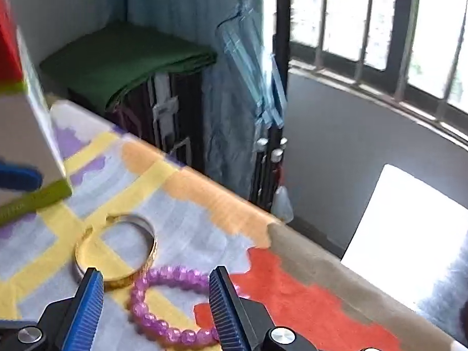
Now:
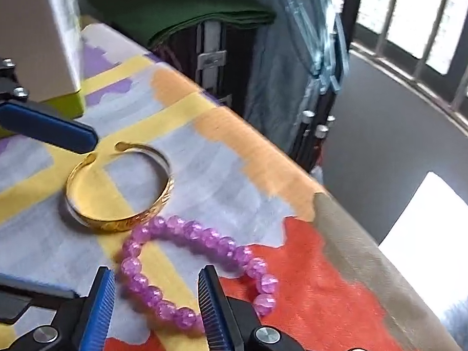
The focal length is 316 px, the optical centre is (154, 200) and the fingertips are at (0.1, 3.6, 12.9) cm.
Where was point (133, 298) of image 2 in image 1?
[147, 331]
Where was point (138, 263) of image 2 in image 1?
[145, 305]
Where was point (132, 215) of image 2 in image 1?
[132, 272]
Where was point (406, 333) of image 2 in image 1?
[362, 312]
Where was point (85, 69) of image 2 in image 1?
[62, 150]
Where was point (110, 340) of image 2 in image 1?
out of view
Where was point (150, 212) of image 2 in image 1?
[145, 267]
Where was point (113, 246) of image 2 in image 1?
[123, 298]
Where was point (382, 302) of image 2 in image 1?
[336, 293]
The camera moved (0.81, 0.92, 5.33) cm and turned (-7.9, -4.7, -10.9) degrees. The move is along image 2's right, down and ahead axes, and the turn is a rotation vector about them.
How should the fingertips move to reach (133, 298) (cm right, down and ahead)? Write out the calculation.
Match in image 1: (147, 331)
Lens distortion: too large to triangulate
Depth by eye ≈ 14.6 cm
Right of the camera ≈ -1.0 cm
Down from the camera ≈ 4.7 cm
From the fingertips = (right, down, depth) − fingertips = (-1.0, 4.7, 14.6) − (0.1, 3.6, 12.9) = (-1.1, 1.1, 1.7) cm
Between the fingers? maybe
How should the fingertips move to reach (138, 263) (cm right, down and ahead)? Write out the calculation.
Match in image 1: (145, 305)
Lens distortion: too large to triangulate
Depth by eye ≈ 15.0 cm
Right of the camera = (x − centre x) × depth / focal length = (138 − 154) × 15.0 / 316 = -0.8 cm
Down from the camera = (y − centre y) × depth / focal length = (263 − 200) × 15.0 / 316 = 3.0 cm
From the fingertips = (right, down, depth) − fingertips = (-0.8, 3.0, 15.0) − (0.1, 3.6, 12.9) = (-0.9, -0.6, 2.1) cm
Between the fingers? no
